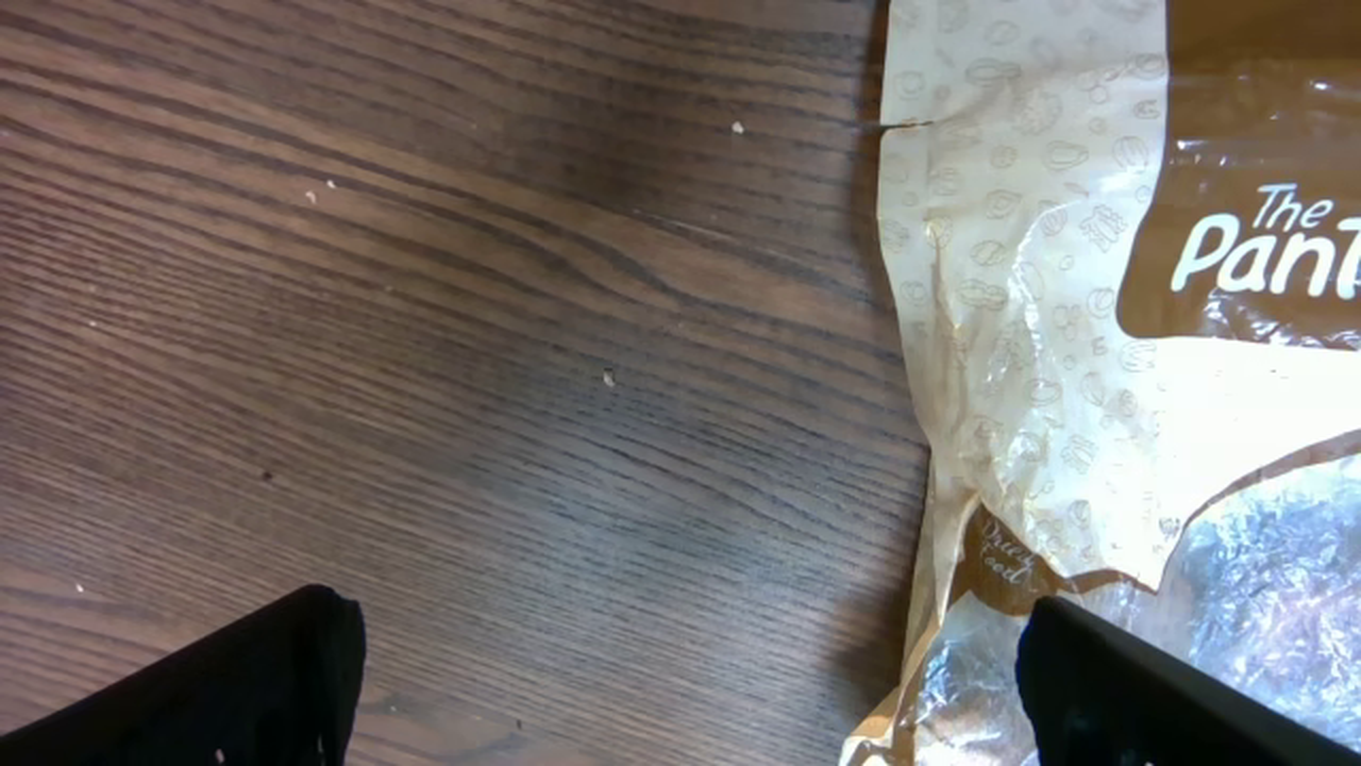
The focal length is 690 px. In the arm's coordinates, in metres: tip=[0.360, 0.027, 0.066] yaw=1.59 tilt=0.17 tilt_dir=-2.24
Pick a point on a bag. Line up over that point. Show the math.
Bag: pixel (1121, 190)
Going straight down, the gripper lands at: (721, 423)
Error right in the picture ≈ 0.067 m
Error up in the picture ≈ 0.057 m
Picture right, in the arm's axes = (cos(yaw), sin(yaw)) = (cos(1.59), sin(1.59)) = (-0.019, 1.000)
Picture up, in the arm's axes = (-sin(yaw), cos(yaw)) = (-1.000, -0.019)
Move = error right × picture right + error up × picture up = 0.067 × (-0.019, 1.000) + 0.057 × (-1.000, -0.019) = (-0.058, 0.066) m
Goal = tip + move = (0.360, 0.027) + (-0.058, 0.066) = (0.302, 0.093) m
Length of the move = √((-0.058)² + 0.066²) = 0.088 m
Already lined up (within 0.02 m)? 0.088 ≥ 0.02, so no
